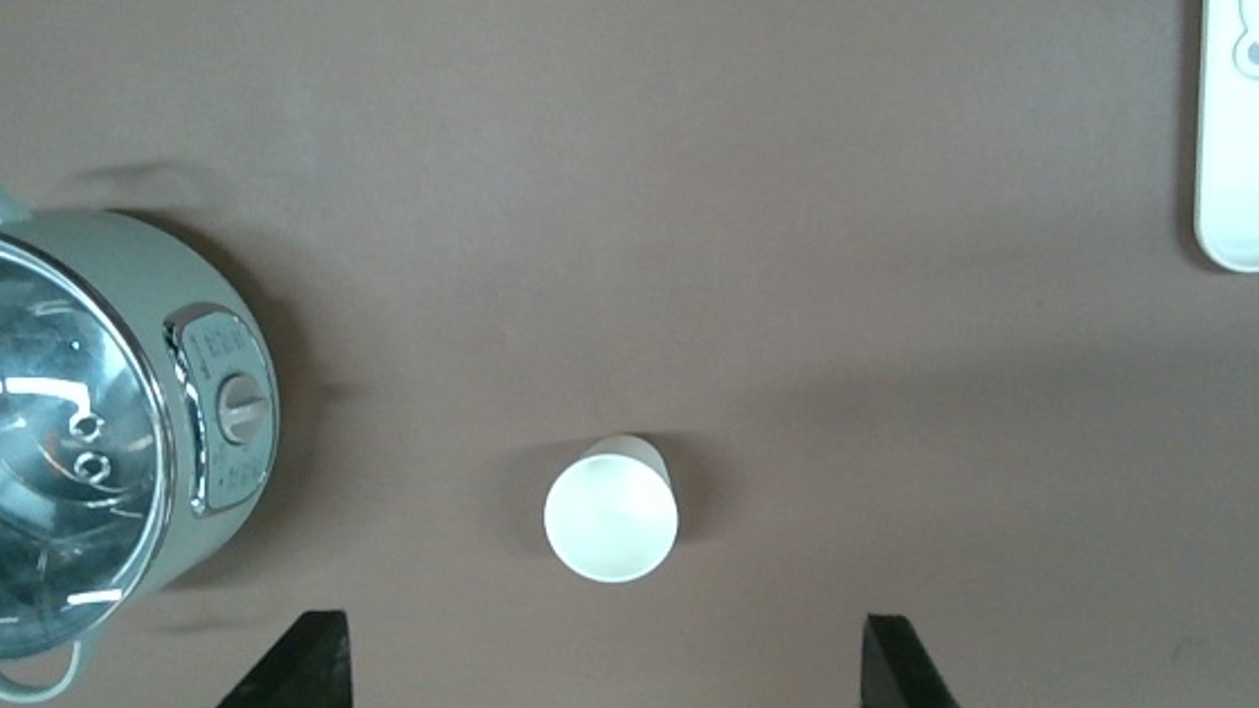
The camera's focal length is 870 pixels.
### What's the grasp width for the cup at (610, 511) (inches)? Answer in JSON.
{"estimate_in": 3.2}

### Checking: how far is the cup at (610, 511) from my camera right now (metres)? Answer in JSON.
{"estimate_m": 0.499}

